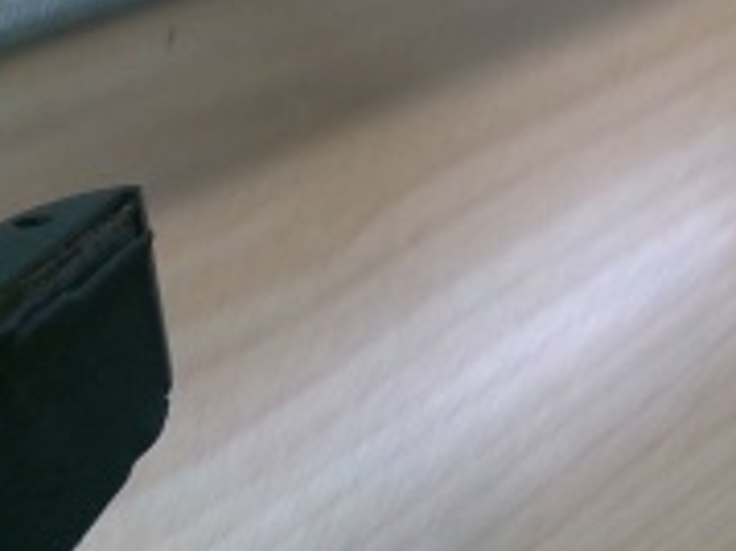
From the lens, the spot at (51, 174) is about 19.1 cm away.
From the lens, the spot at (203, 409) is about 16.5 cm away.
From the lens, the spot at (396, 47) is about 20.7 cm away.
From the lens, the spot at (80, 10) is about 20.9 cm away.
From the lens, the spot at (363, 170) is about 19.0 cm away.
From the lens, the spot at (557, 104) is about 19.8 cm away.
